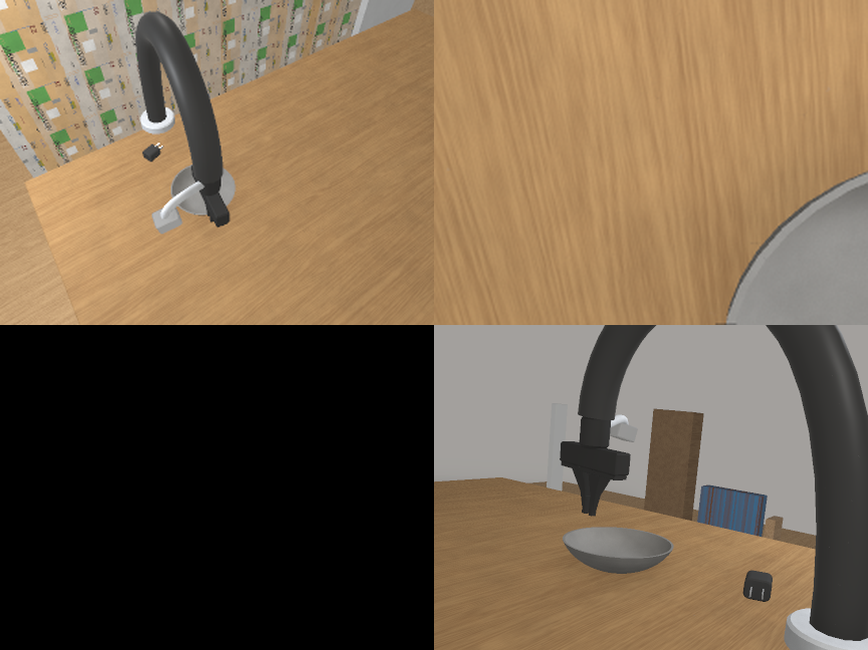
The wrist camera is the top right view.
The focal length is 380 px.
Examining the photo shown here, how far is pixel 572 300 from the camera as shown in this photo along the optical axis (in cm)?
16.6

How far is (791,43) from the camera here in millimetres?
159

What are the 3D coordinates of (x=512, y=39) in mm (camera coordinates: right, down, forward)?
(-52, -46, 131)

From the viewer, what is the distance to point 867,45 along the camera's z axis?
0.166 meters

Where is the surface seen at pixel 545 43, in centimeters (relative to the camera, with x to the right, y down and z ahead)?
(-4.0, -4.5, 13.5)

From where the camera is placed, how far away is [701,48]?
151mm

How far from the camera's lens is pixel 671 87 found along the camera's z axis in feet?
0.498

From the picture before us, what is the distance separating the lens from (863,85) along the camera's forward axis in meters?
0.170

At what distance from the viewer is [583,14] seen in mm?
136

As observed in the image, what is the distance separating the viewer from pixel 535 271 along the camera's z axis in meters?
0.158

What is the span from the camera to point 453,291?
0.497 ft
